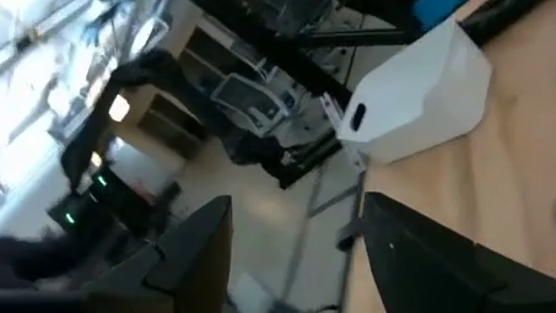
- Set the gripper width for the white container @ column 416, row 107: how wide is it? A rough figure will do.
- The true width of the white container @ column 416, row 107 is 20 centimetres.
